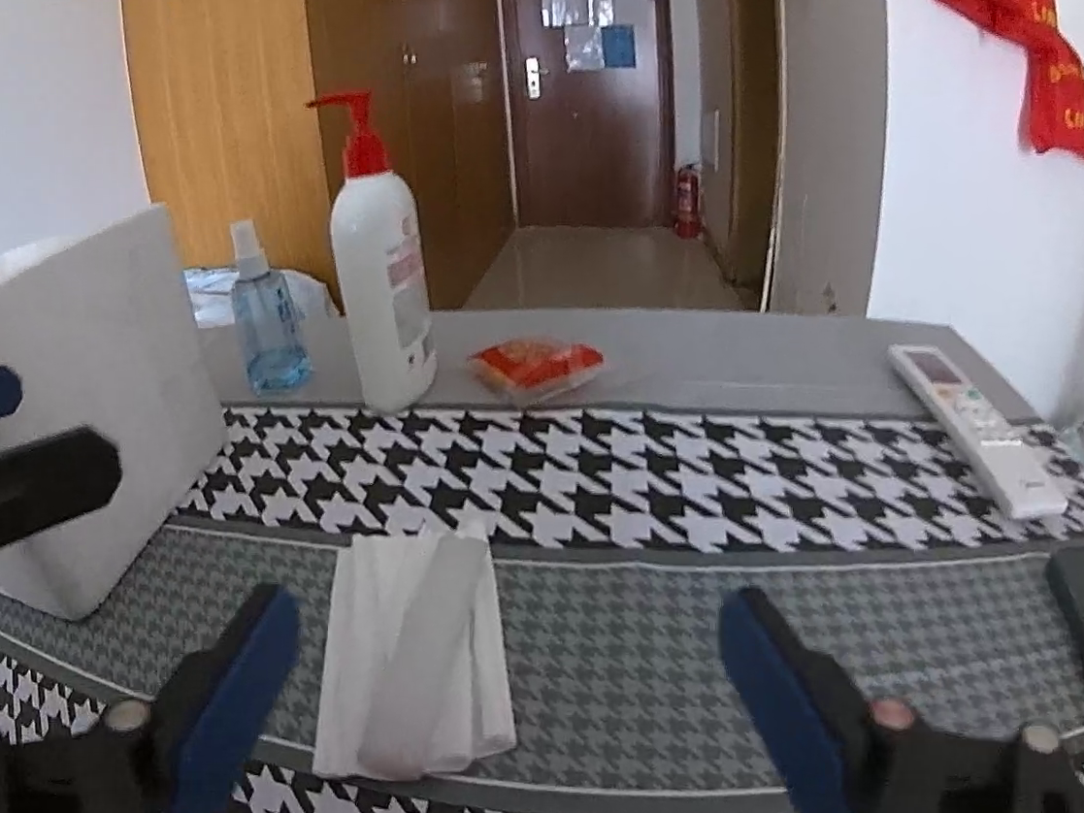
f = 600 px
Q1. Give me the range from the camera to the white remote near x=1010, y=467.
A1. About 24.3 centimetres

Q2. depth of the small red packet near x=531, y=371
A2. About 36.4 centimetres

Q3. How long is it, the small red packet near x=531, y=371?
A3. About 8.0 centimetres

